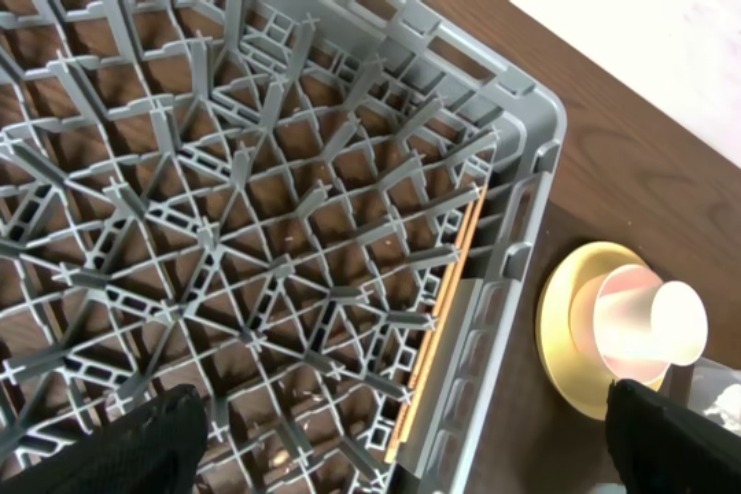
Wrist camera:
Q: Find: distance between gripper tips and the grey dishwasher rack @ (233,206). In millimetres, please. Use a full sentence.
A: The distance separating the grey dishwasher rack @ (233,206) from the fingertips is 296 mm.
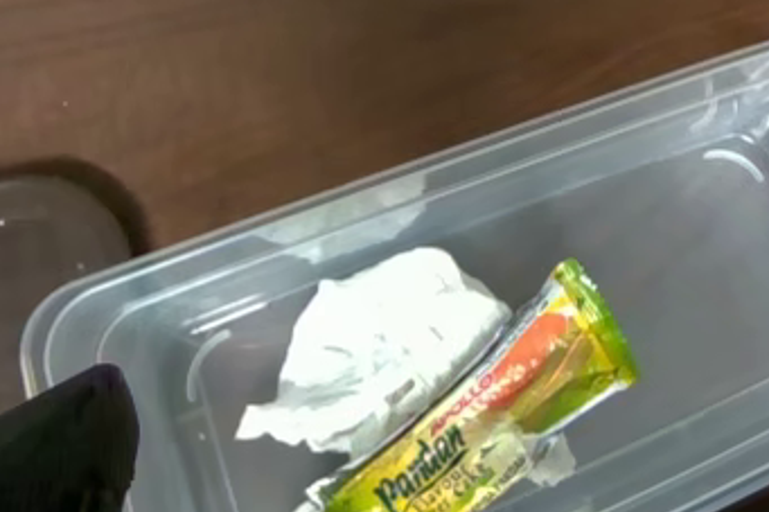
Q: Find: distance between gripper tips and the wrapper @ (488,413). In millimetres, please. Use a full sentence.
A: The distance separating the wrapper @ (488,413) from the fingertips is 196 mm.
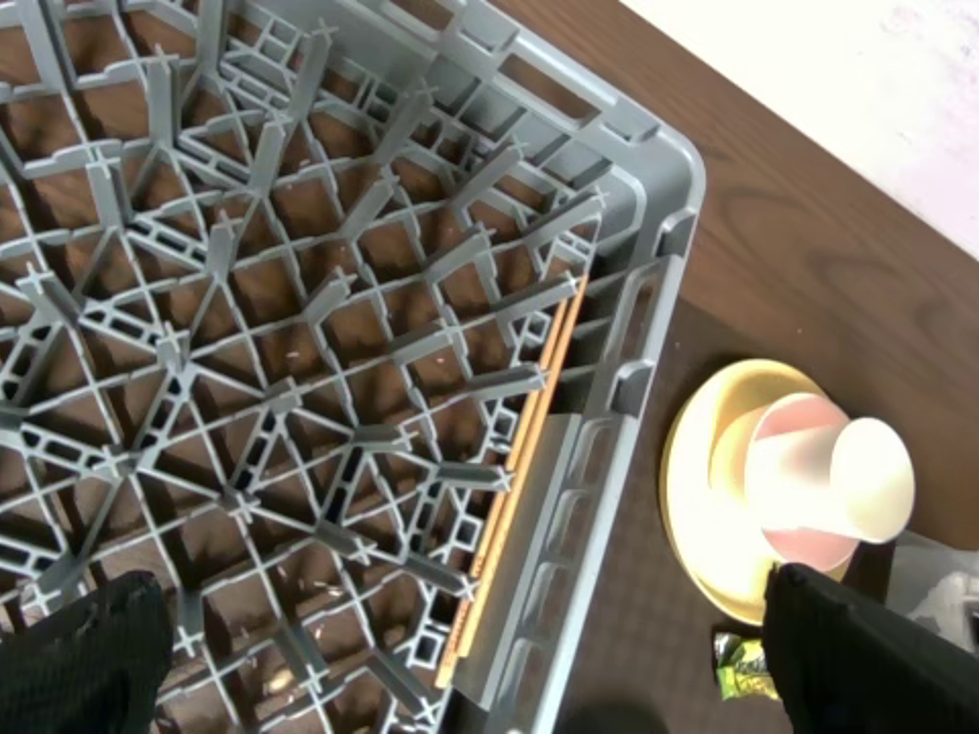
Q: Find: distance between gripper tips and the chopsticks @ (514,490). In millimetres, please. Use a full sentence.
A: The distance separating the chopsticks @ (514,490) from the fingertips is 293 mm.
